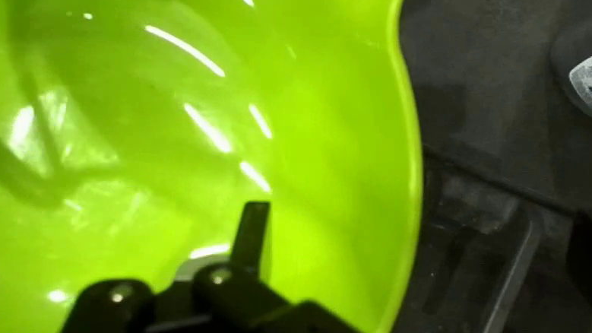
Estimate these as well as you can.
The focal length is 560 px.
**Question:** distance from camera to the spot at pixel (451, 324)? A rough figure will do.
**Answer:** Looks like 13 in.

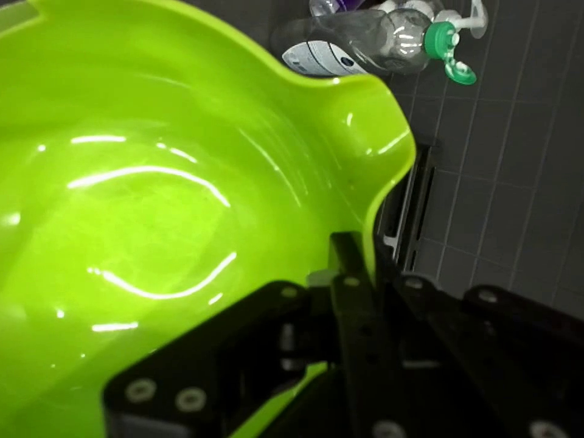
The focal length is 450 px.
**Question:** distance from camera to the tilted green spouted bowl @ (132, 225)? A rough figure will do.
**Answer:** Looks like 9 in.

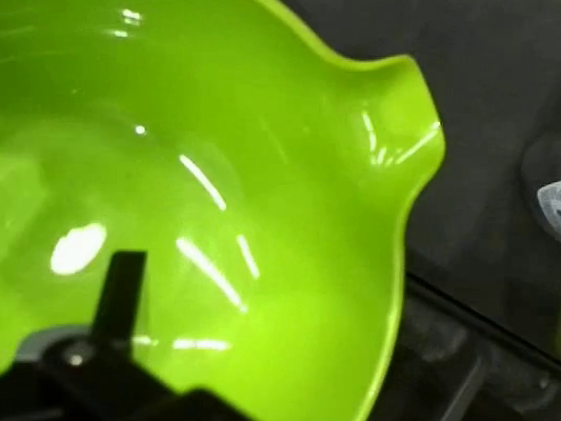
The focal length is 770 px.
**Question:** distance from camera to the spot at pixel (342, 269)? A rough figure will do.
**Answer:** Looks like 10 in.

